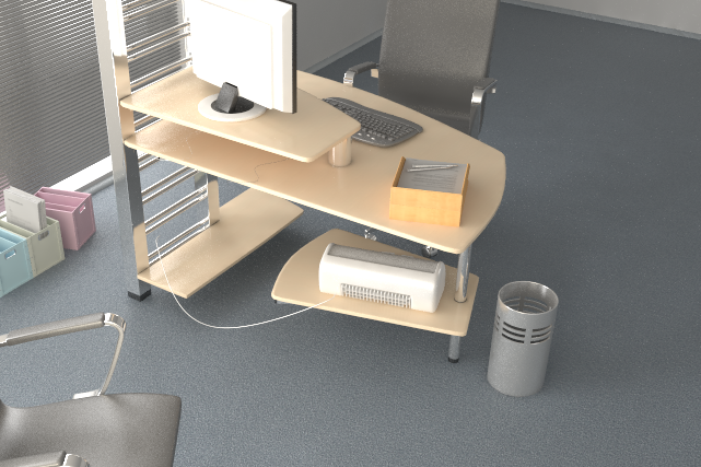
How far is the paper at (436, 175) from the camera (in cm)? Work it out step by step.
Endpoints: (400, 172), (464, 179)
True size ≈ 21.1 cm
Size in the image = √((464 - 400)² + (179 - 172)²) = 64 px
Focal length ≈ 970 px
Distance from the camera = focal length × true size / size in the image = 970 × 21.1 / 64 = 319.8 cm
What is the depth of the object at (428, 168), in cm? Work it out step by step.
Endpoints: (405, 169), (457, 165)
True size ≈ 17.3 cm
Size in the image = √((457 - 405)² + (169 - 165)²) = 52 px
Distance from the camera = focal length × true size / size in the image = 970 × 17.3 / 52 = 322.7 cm
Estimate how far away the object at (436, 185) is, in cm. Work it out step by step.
Endpoints: (397, 171), (466, 188)
True size ≈ 23.1 cm
Size in the image = √((466 - 397)² + (188 - 171)²) = 71 px
Distance from the camera = focal length × true size / size in the image = 970 × 23.1 / 71 = 315.6 cm
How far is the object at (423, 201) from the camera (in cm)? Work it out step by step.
Endpoints: (390, 196), (463, 204)
True size ≈ 24.3 cm
Size in the image = √((463 - 390)² + (204 - 196)²) = 73 px
Distance from the camera = focal length × true size / size in the image = 970 × 24.3 / 73 = 322.9 cm
